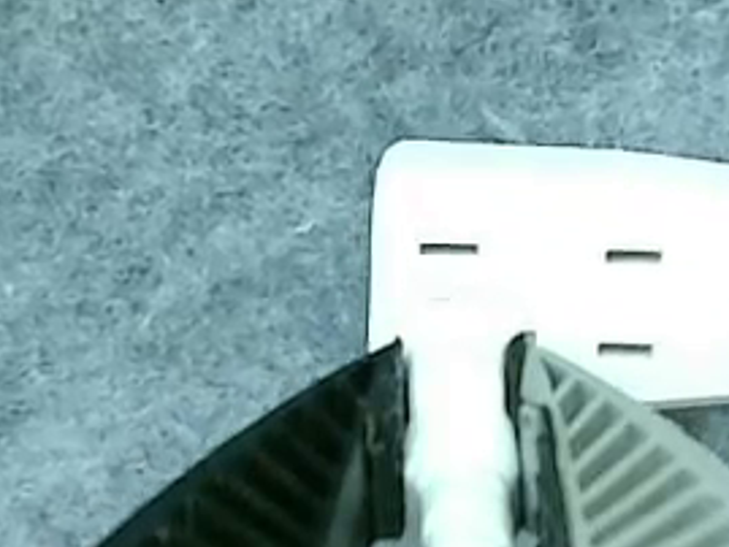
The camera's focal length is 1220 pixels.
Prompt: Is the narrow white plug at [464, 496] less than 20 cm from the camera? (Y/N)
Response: Y

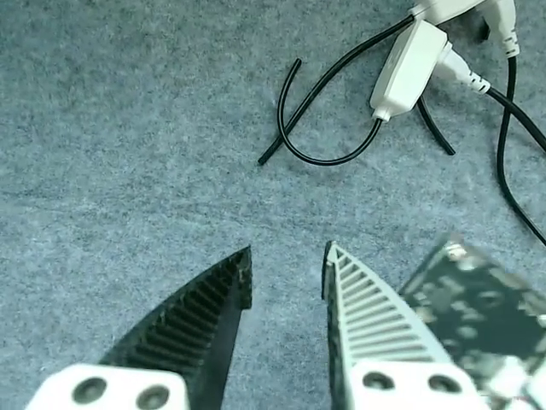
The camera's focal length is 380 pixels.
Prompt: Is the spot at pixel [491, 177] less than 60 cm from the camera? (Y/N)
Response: Y

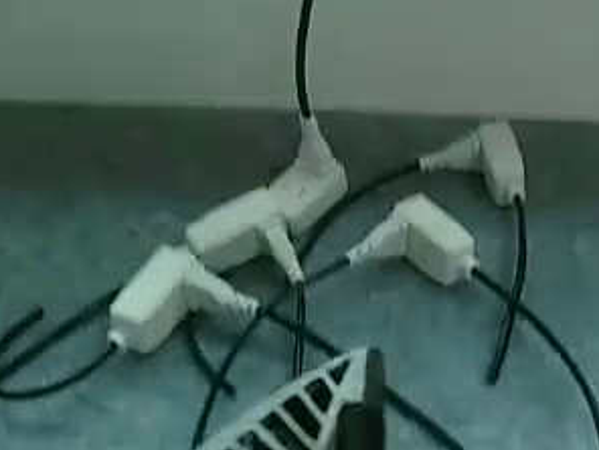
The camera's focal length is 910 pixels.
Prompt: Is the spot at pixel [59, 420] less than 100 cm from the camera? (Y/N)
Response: Y

